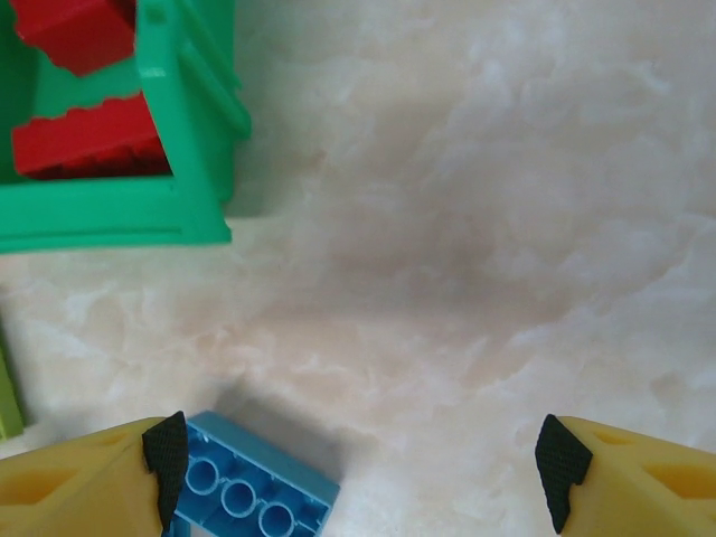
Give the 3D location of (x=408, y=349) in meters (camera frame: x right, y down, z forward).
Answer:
(0.021, 0.031, 0.180)

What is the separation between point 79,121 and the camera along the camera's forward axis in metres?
0.171

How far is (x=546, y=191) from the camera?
0.592ft

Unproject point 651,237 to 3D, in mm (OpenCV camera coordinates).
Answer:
(117, -14, 173)

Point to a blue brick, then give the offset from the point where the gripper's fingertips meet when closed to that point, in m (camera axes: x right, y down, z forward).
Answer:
(252,487), offset (-0.039, 0.041, 0.063)

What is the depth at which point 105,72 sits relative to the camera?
209 mm

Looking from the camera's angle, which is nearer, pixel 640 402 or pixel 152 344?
pixel 640 402

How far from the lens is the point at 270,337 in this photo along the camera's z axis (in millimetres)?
187

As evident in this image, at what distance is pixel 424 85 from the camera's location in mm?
193

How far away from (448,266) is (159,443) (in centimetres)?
12.9

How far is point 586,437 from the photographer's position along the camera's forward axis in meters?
0.078

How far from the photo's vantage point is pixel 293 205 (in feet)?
0.634

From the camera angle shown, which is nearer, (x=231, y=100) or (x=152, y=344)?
(x=231, y=100)

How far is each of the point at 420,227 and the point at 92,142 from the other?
13.4cm

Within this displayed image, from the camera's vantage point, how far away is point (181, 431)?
93 millimetres

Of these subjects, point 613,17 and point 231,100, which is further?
point 613,17

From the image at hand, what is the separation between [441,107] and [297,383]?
0.133 m

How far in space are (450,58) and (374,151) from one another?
53 millimetres
